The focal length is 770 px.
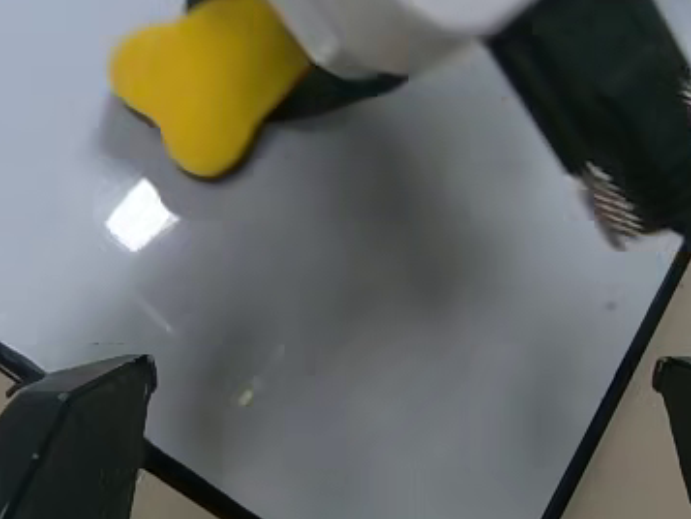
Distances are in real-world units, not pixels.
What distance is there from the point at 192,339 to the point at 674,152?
9.6 cm

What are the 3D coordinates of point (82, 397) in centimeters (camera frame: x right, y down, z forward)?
(-2.7, 1.4, 7.7)

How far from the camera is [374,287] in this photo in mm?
169

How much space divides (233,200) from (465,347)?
0.061 metres

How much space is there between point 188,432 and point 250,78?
0.072m

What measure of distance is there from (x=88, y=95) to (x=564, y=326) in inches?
4.63

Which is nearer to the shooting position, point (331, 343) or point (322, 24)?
point (322, 24)

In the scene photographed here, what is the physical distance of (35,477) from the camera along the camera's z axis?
6.6 cm

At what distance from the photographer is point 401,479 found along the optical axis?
0.163 metres

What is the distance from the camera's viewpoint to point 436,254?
0.175 meters

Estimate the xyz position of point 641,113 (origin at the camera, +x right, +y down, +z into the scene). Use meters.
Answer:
(0.038, -0.019, 0.100)

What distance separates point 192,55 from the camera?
0.507 feet

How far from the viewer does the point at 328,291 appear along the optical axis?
166mm

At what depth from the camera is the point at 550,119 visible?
105 mm

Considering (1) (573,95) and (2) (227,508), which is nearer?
(1) (573,95)

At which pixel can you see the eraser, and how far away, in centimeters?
[213,72], 15.5 centimeters

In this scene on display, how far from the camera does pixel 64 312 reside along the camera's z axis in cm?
14.7
